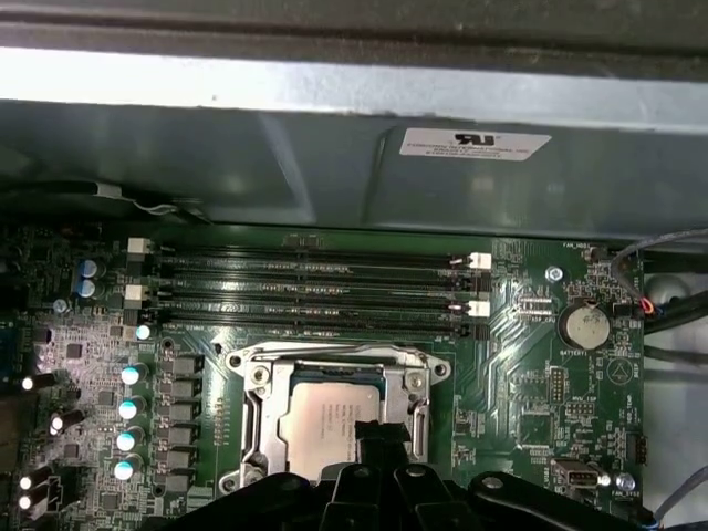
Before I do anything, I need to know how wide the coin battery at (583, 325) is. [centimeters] The coin battery at (583, 325): about 2.2 centimeters.
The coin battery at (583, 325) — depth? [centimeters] Estimated at 19.8 centimeters.
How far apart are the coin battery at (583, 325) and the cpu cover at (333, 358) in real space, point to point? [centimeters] About 11.5 centimeters apart.
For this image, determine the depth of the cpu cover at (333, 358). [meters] The cpu cover at (333, 358) sits about 0.199 meters away.
